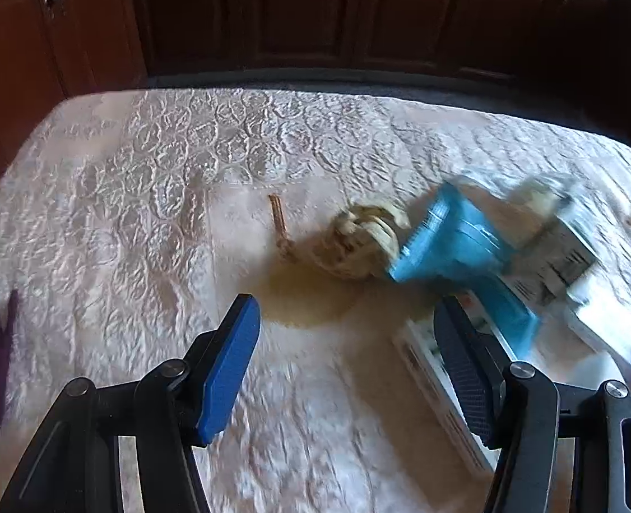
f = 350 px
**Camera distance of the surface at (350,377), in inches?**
7

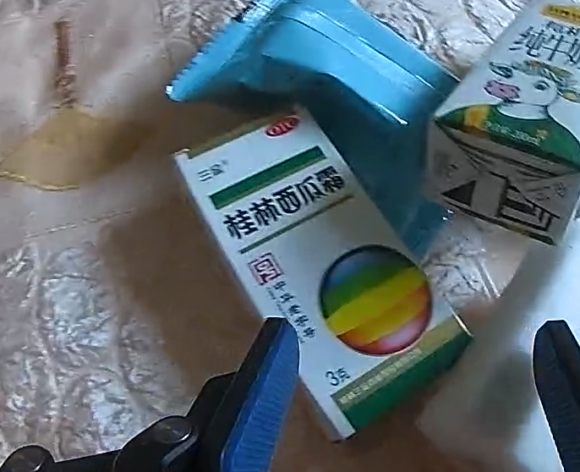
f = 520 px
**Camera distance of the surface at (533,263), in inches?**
6

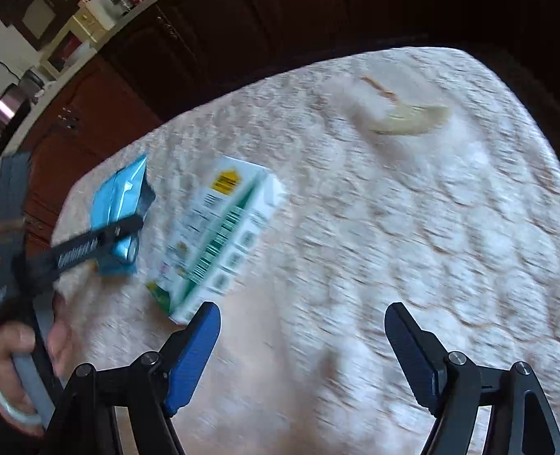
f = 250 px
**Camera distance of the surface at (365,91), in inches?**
8

